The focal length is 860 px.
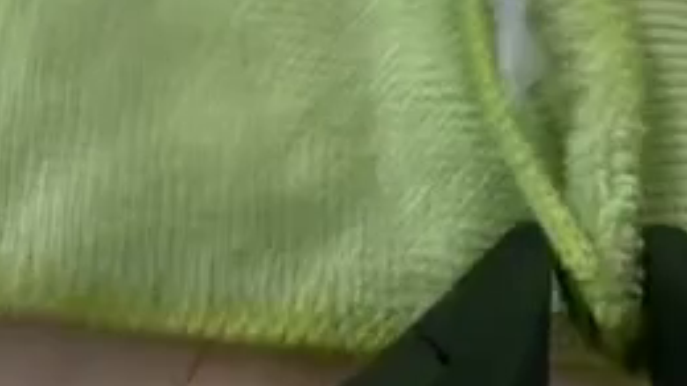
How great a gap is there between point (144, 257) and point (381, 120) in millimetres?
35

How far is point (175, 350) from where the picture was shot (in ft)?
0.379

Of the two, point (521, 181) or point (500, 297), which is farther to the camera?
point (521, 181)

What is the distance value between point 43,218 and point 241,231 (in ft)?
0.076

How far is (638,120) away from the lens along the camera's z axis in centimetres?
11.2

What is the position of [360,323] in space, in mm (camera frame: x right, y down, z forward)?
(3, 17, 114)

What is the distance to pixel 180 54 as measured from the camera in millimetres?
122

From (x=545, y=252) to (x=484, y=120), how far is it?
1.11 inches

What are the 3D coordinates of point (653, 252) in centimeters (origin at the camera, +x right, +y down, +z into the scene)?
(3.5, 0.7, 9.2)

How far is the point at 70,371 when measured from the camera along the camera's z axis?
11.4 centimetres

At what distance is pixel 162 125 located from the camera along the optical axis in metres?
0.119

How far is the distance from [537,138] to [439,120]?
0.54 inches

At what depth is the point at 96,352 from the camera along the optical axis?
0.115 m

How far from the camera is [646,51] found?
0.116 meters

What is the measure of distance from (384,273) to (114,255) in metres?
0.033

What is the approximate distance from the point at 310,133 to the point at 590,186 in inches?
1.51

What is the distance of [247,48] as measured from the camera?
122 millimetres

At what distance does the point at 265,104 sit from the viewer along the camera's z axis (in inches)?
4.73

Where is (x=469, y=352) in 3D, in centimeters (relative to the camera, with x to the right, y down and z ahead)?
(1.1, 1.3, 7.2)

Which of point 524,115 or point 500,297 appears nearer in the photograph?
point 500,297

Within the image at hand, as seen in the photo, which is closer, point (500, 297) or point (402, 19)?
point (500, 297)
